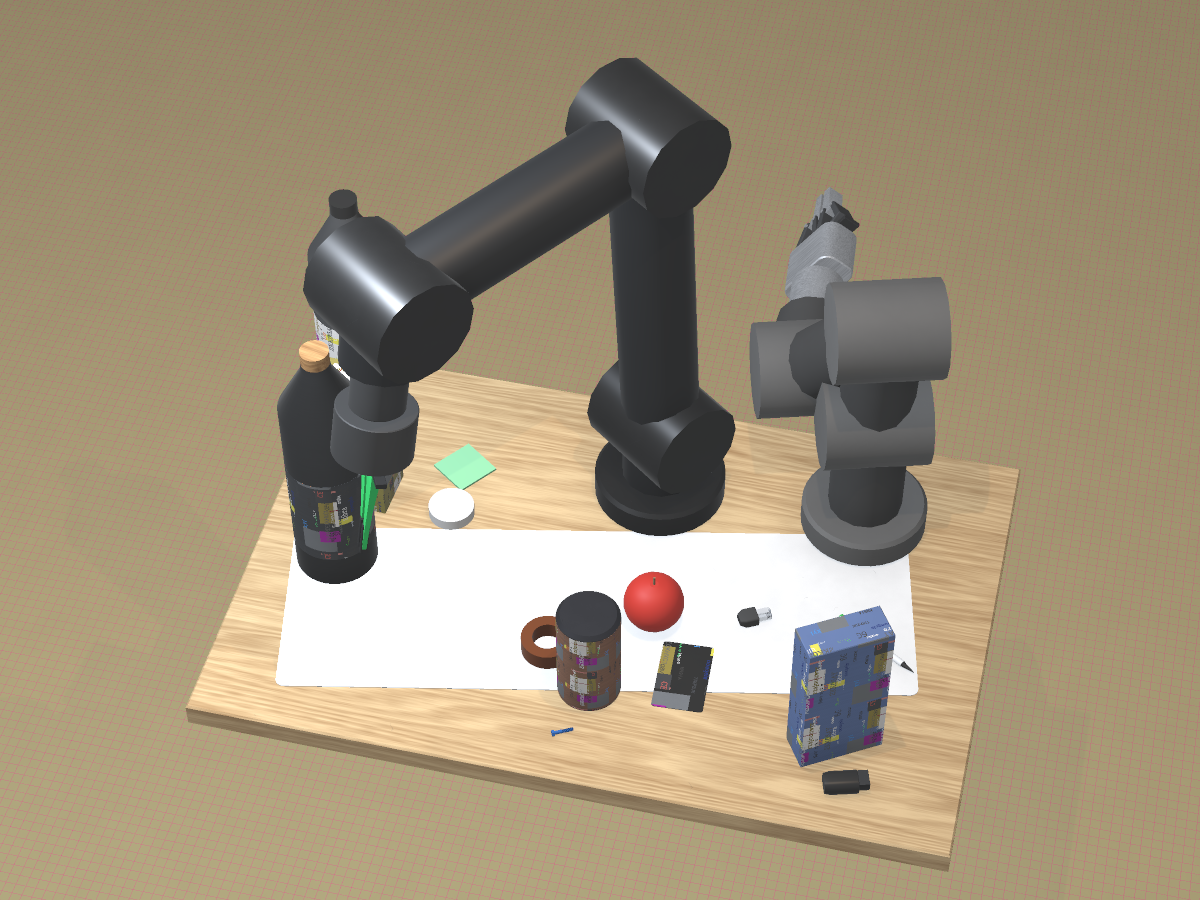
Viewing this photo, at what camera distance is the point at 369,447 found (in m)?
2.527

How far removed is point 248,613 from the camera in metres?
2.839

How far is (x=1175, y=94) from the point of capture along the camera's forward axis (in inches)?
180.93

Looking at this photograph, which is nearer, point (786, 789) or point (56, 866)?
point (786, 789)

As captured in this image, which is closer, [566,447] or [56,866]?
[566,447]

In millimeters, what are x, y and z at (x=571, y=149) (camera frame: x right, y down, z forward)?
(-27, -282, 2505)

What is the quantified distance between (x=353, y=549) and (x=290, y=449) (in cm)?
16.0

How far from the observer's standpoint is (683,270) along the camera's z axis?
2.656m

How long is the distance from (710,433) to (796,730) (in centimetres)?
34.7

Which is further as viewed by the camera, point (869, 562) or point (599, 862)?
point (599, 862)

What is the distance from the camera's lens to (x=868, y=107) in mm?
4575

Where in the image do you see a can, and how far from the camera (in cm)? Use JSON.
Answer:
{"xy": [588, 650], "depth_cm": 266.9}

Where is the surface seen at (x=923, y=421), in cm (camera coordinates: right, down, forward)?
(33.4, -2.9, 275.4)

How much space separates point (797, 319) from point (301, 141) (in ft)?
6.063

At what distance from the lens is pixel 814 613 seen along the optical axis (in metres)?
2.835

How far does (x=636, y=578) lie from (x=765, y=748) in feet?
0.753

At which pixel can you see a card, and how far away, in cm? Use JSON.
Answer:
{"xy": [682, 676], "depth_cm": 277.7}

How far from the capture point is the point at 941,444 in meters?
4.043

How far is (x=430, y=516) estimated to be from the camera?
292.2 cm
